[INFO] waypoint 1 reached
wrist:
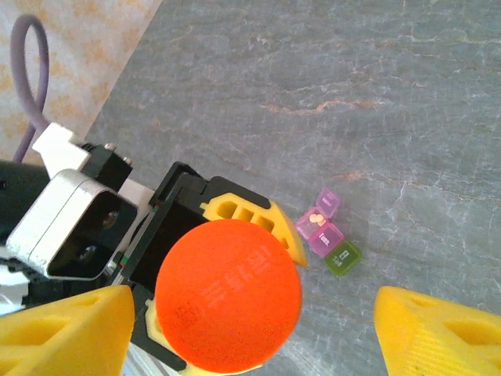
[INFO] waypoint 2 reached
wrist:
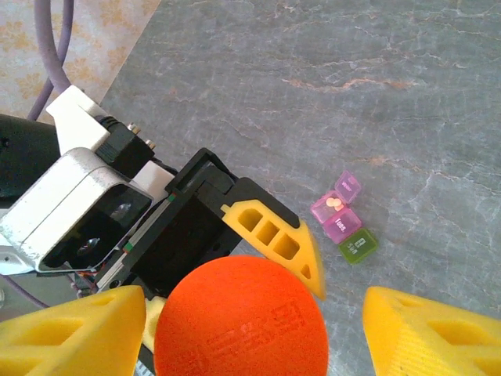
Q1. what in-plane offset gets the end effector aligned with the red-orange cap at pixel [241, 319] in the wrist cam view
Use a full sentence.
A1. The horizontal and vertical correction to target the red-orange cap at pixel [241, 319] is 0.004m left and 0.001m down.

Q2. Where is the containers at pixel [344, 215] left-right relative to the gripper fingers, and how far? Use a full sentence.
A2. The lateral offset of the containers at pixel [344, 215] from the gripper fingertips is 0.108m right.

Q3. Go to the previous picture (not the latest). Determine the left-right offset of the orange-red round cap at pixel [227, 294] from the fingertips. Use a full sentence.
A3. With respect to the gripper tips, the lateral displacement of the orange-red round cap at pixel [227, 294] is 0.009m left.

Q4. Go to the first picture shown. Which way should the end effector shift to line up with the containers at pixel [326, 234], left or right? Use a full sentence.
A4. To center on the containers at pixel [326, 234], the arm must translate right.

